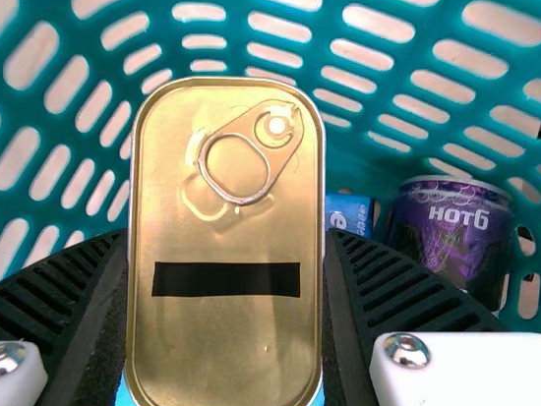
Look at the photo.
The camera sees the gold tin near 225,359 at a depth of 0.111 meters.
The camera sees the spot at 197,343 at a depth of 0.111 meters.
The camera sees the spot at 277,384 at a depth of 0.111 meters.
The camera sees the spot at 306,153 at a depth of 0.118 meters.
The camera sees the purple can near 451,231 at a depth of 0.172 meters.
